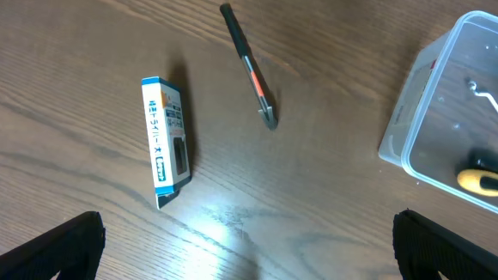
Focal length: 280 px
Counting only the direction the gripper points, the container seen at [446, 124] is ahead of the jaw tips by 26.9 centimetres.
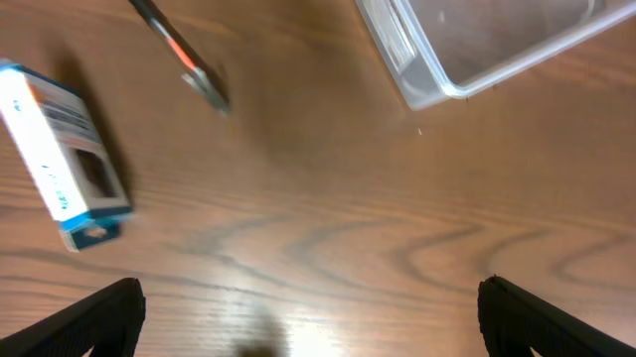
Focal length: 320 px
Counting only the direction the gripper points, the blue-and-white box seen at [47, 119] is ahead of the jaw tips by 16.7 centimetres.
